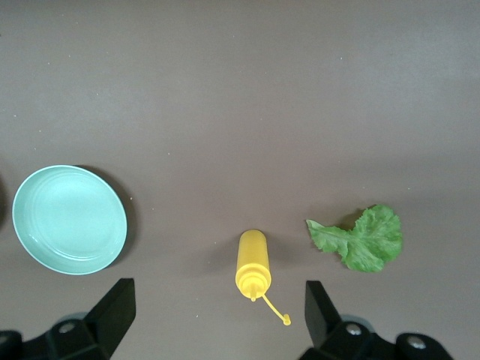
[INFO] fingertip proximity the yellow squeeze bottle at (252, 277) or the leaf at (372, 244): yellow squeeze bottle
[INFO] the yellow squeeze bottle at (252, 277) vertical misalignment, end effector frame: down: 8.5 cm
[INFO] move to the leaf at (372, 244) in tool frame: right: 24.0 cm, down: 8.8 cm and forward: 32.5 cm
